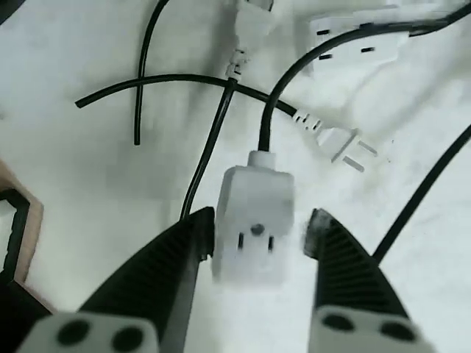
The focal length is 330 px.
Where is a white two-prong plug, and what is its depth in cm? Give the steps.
Position in the image: (341, 143)
Opposite edges: (305, 132), (377, 156)
Size in pixels = √((377 - 305)² + (156 - 132)²) = 76 px
Physical size ≈ 4.8 cm
Distance = focal length × physical size / size in pixels = 330 × 4.8 / 76 = 20.8 cm
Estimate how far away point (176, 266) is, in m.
0.100
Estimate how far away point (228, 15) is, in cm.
19.1
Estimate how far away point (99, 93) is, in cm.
19.5
